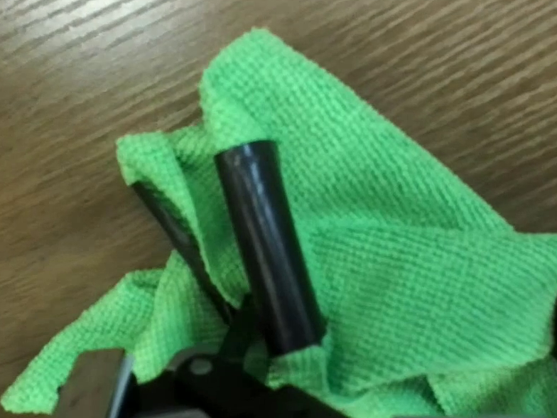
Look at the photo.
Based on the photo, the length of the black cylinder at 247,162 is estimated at 5.3 cm.
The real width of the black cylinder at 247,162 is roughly 1.5 cm.
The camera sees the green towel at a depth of 14.0 cm.
